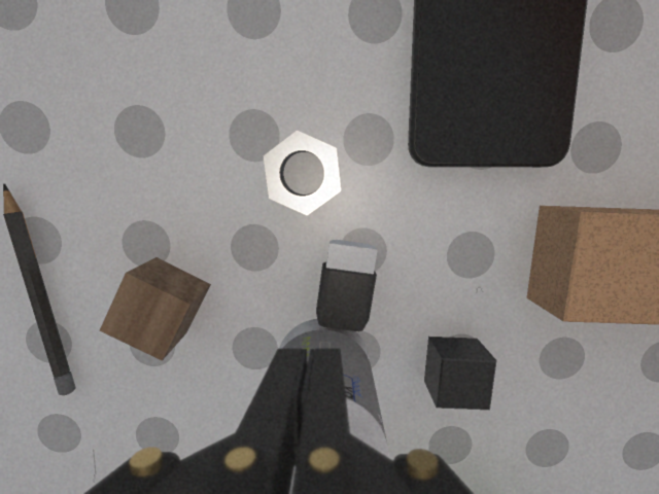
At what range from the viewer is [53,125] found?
182 millimetres

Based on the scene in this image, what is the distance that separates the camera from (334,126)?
0.598 ft

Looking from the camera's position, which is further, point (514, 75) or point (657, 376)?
point (657, 376)

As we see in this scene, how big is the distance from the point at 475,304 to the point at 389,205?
69 millimetres

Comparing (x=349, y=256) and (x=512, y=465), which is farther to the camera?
(x=512, y=465)

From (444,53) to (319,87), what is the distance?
0.057 m

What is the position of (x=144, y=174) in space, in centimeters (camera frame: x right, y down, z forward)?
(-9.0, -3.5, 18.7)

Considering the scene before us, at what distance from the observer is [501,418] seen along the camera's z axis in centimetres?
21.2

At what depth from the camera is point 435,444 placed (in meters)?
0.215

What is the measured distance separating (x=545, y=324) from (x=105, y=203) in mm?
232

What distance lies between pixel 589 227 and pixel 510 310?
0.196ft

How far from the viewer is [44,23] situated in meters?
0.174

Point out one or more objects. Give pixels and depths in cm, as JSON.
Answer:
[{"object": "nut", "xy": [278, 172], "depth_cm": 17.0}, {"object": "block", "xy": [459, 373], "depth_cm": 17.9}, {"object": "plug", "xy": [347, 285], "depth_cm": 18.0}, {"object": "pencil", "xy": [37, 293], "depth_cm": 19.1}, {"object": "cube", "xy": [154, 307], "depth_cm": 16.8}]

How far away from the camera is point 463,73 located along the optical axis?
6.69 inches

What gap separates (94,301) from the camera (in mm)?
199

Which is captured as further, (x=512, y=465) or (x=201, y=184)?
(x=512, y=465)

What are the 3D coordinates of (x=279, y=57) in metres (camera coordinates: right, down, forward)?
(-0.023, -0.087, 0.176)

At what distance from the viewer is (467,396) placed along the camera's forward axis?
7.12 inches
